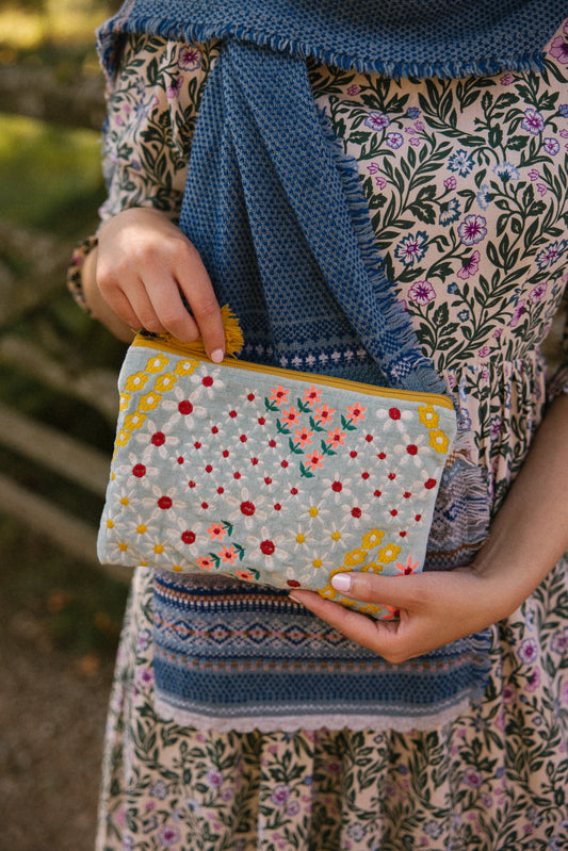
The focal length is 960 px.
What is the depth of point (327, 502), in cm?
66.1
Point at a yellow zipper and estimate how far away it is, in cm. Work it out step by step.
Location: (286, 373)
Edge pixels: (135, 341), (452, 405)
Size in pixels = sqrt((452 - 135)^2 + (405 - 341)^2) = 323 px
True size: about 22.5 cm
Depth = focal length * true size / size in pixels = 960 * 22.5 / 323 = 66.9 cm
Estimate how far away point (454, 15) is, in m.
0.665
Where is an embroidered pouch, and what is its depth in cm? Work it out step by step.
Location: (268, 472)
Edge pixels: (114, 456), (437, 491)
Size in pixels = sqrt((437 - 114)^2 + (491 - 456)^2) = 325 px
True size: about 22.4 cm
Depth = focal length * true size / size in pixels = 960 * 22.4 / 325 = 66.2 cm
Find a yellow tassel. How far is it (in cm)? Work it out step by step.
Location: (229, 338)
Edge pixels: (166, 344), (241, 330)
Size in pixels = sqrt((241 - 166)^2 + (344 - 330)^2) = 76 px
True size: about 5.3 cm
Depth = focal length * true size / size in pixels = 960 * 5.3 / 76 = 66.9 cm
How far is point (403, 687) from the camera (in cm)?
75.9
